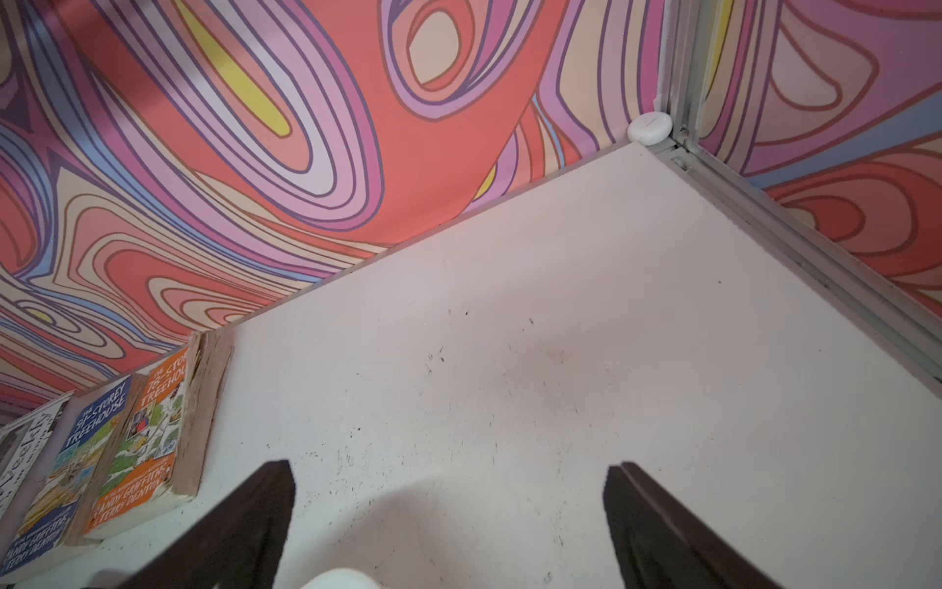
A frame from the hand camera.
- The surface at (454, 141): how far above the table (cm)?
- 8.3 cm
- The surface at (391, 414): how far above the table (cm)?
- 0.0 cm
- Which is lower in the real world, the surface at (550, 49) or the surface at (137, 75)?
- The surface at (550, 49)
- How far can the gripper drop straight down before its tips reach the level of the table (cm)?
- 18.1 cm
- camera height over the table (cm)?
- 28.0 cm
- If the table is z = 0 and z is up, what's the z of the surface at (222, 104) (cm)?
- 22.3 cm
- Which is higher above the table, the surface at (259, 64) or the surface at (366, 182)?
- The surface at (259, 64)
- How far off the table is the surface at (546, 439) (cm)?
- 0.0 cm
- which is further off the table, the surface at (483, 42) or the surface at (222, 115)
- The surface at (222, 115)
